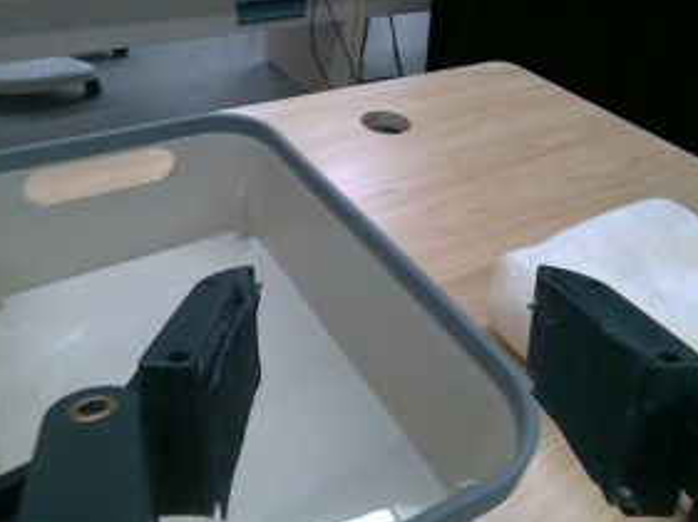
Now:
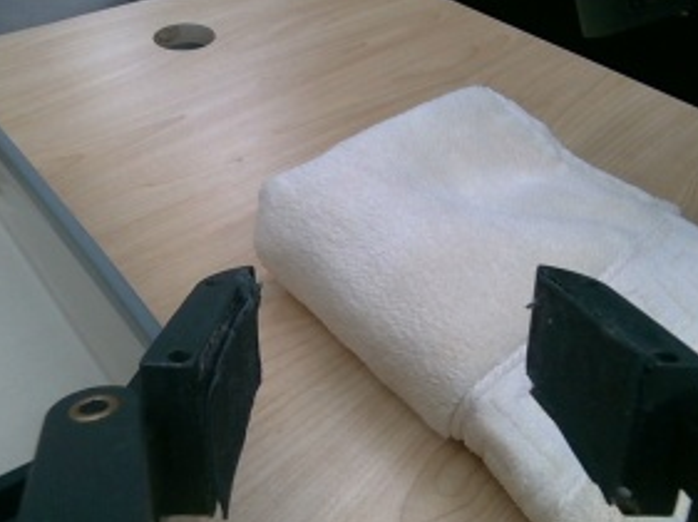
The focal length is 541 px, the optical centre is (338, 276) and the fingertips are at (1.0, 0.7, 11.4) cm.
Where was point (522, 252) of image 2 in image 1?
out of view
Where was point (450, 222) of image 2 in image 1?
[662, 308]
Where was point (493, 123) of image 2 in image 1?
[680, 231]
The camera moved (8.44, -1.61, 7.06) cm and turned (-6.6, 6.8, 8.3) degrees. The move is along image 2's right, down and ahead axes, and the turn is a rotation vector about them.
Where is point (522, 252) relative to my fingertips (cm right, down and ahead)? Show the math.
Match in image 1: out of view, so can't triangulate
Estimated depth ≈ 21.1 cm
Right of the camera = (x - centre x) × depth / focal length = (522 - 338) × 21.1 / 541 = 7.2 cm
Down from the camera = (y - centre y) × depth / focal length = (252 - 276) × 21.1 / 541 = -0.9 cm
From the fingertips = (right, down, depth) - fingertips = (7.2, -0.9, 21.1) - (1.0, 0.7, 11.4) = (6.2, -1.6, 9.7) cm
Between the fingers? no
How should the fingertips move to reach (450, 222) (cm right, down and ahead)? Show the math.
Match in image 1: (662, 308)
Lens distortion: small
Corrected for the turn = (662, 308) rotated by (6.6, -6.8, -8.3) degrees = (578, 206)
Disparity in x = 578 - 450 = 128 px
Pixels from centre = 578 - 338 = 240 px
Depth = (focal length × move right - pixels from centre × move ahead) / disparity = (541 × 8.44 - 240 × 7.06) / 128 = (4566.04 - 1694.4) / 128 = 2871.64 / 128 = 22.4 cm
Right of the camera = (x - centre x) × depth / focal length = (450 - 338) × 22.4 / 541 = 4.6 cm
Down from the camera = (y - centre y) × depth / focal length = (222 - 276) × 22.4 / 541 = -2.2 cm
From the fingertips = (right, down, depth) - fingertips = (4.6, -2.2, 22.4) - (1.0, 0.7, 11.4) = (3.6, -2.9, 11.0) cm
Between the fingers? no
